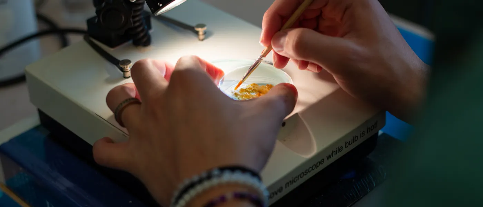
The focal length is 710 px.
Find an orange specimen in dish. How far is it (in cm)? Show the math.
Location: (252, 91)
Endpoints: (233, 96), (273, 86)
Apparent size = sqrt((273 - 233)^2 + (96 - 86)^2) = 41 px
True size ≈ 3.3 cm
Depth = focal length * true size / apparent size = 710 * 3.3 / 41 = 57.1 cm
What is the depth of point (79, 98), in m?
0.548
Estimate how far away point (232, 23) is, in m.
0.649
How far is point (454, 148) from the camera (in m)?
0.340
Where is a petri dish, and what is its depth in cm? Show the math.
Location: (254, 78)
Endpoints: (222, 78), (288, 75)
Apparent size = sqrt((288 - 222)^2 + (78 - 75)^2) = 66 px
True size ≈ 5.5 cm
Depth = focal length * true size / apparent size = 710 * 5.5 / 66 = 59.2 cm
